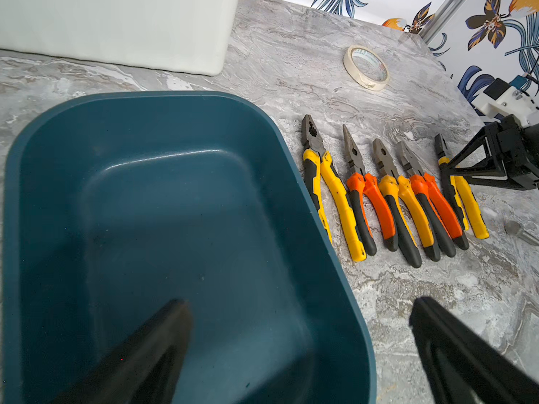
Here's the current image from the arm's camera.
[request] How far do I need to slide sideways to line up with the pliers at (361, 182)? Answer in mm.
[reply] Something like 70 millimetres to the right.
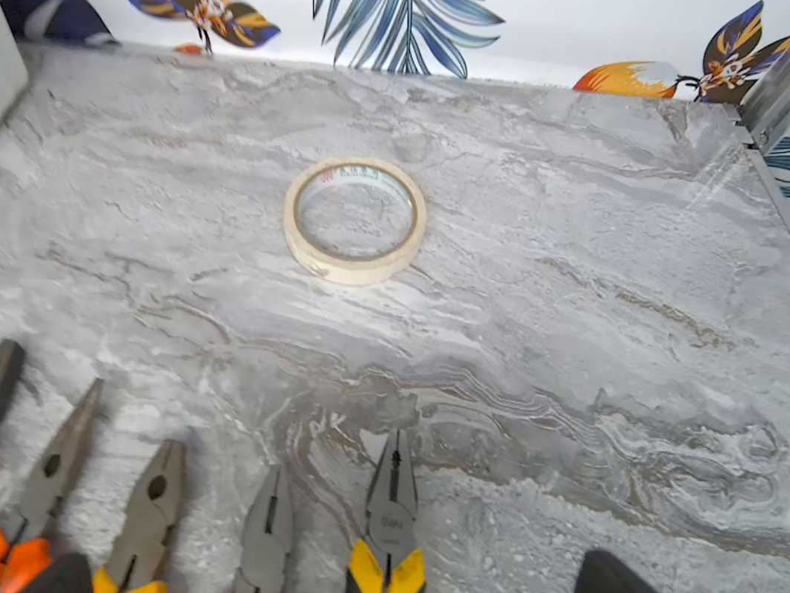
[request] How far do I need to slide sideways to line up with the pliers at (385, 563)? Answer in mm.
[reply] Something like 20 millimetres to the right.
